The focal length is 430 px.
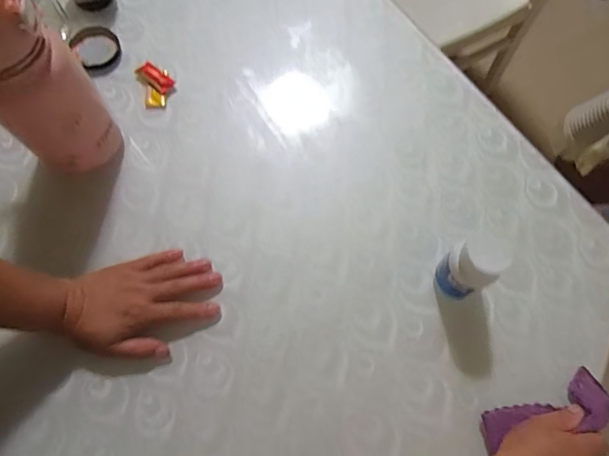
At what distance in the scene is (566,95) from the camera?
1350 millimetres

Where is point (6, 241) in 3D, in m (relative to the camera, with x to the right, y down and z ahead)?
(-0.352, 0.018, 0.536)

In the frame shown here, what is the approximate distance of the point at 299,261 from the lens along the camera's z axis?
1.681ft

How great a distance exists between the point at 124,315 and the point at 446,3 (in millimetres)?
1118

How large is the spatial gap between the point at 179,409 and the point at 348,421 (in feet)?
0.579

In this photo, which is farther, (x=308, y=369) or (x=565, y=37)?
(x=565, y=37)

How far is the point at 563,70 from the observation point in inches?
51.71

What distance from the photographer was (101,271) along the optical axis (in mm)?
478

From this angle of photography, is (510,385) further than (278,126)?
No

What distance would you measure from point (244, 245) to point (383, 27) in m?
0.379

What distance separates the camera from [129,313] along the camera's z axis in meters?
0.453

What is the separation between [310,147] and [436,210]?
0.178 metres

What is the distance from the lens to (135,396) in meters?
0.453

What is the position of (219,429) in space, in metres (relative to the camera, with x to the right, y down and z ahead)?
(-0.086, 0.209, 0.443)

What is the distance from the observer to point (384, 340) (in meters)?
0.471

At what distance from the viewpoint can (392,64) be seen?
1.977 feet

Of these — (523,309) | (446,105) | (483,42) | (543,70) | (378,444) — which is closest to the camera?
(378,444)

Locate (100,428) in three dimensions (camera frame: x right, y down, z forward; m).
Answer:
(-0.205, 0.204, 0.441)

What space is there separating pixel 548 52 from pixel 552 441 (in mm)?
1267

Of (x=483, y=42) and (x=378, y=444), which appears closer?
(x=378, y=444)

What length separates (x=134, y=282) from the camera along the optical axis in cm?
47.2

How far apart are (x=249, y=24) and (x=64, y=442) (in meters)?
0.567

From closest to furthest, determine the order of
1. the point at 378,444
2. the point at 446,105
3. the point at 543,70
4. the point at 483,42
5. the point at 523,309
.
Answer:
the point at 378,444
the point at 523,309
the point at 446,105
the point at 483,42
the point at 543,70
